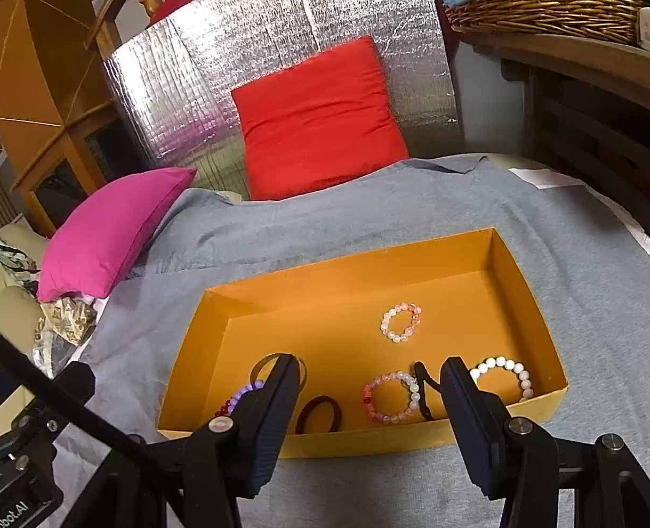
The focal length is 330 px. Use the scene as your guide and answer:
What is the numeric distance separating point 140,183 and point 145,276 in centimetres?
21.7

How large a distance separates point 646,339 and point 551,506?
32.8 centimetres

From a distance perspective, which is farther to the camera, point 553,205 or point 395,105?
point 395,105

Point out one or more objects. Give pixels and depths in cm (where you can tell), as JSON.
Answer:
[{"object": "pink-and-white bracelet", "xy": [390, 397]}, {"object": "dark hair tie", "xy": [320, 414]}, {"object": "white bead bracelet", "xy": [502, 375]}, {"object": "pink bead bracelet", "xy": [402, 322]}, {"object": "orange cardboard box", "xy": [351, 273], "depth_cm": 37.6}, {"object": "grey cloth", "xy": [602, 273], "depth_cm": 28.3}]

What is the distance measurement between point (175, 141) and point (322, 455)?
102.1cm

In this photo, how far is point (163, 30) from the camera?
0.70m

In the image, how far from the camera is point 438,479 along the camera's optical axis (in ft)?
0.69

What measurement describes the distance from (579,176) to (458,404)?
93.3cm

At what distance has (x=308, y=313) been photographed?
40.5 centimetres

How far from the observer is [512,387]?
0.24m

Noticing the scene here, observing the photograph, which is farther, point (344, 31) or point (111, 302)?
point (344, 31)

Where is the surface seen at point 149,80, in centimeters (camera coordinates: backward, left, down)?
(-80.4, 56.9, -57.0)

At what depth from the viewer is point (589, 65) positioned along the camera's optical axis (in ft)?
0.86

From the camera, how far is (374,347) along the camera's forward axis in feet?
1.09

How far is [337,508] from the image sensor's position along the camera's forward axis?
0.22 meters

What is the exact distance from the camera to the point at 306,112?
765 mm

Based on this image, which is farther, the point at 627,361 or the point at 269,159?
the point at 269,159

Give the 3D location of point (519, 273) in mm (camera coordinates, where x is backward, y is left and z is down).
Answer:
(-267, -180, 8)
